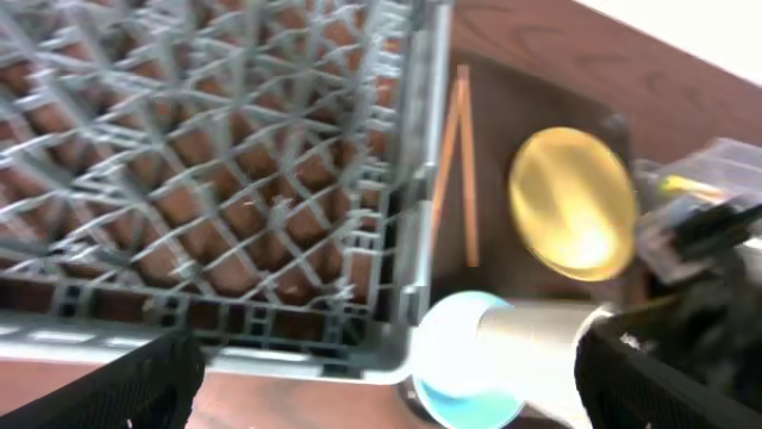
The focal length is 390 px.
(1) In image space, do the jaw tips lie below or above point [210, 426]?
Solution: above
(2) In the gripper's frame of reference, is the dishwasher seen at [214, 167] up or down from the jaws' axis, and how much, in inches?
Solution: down by 1.6 in
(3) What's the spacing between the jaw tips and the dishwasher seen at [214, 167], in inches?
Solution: 11.6 in
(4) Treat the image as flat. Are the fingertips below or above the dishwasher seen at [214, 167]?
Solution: below
